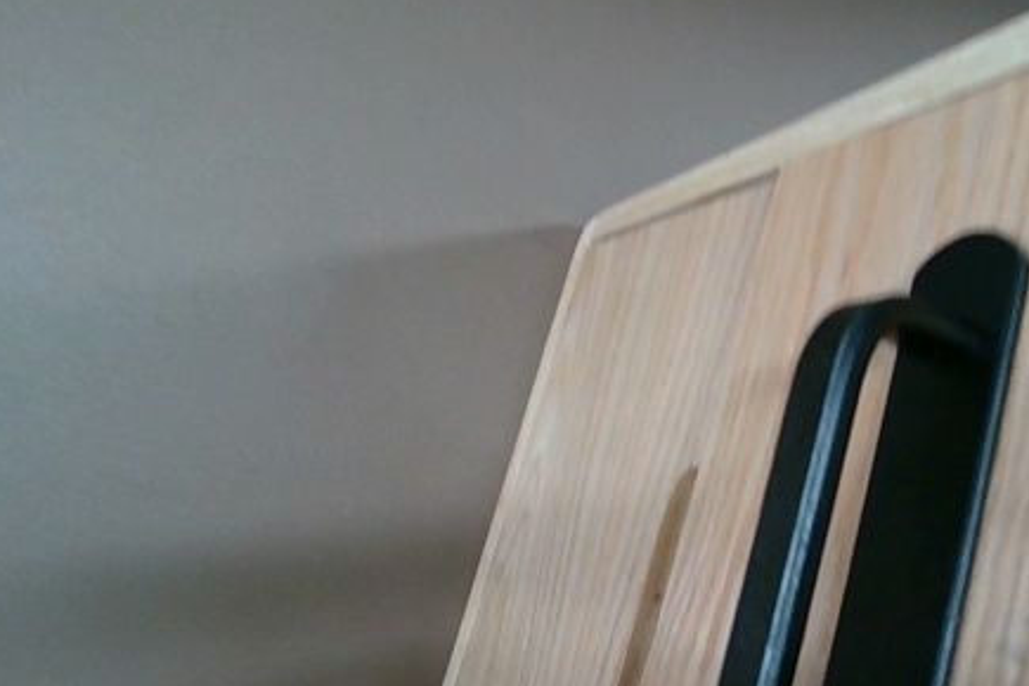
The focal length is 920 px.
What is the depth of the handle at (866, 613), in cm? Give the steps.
Real size ≈ 3.7 cm
Edges: (744, 584), (953, 635)
Size in the image = √((953 − 744)² + (635 − 584)²) = 215 px
Depth = focal length × real size / size in the image = 920 × 3.7 / 215 = 15.8 cm
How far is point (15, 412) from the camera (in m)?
0.326
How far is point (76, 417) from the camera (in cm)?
33.5
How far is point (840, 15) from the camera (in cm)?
48.7
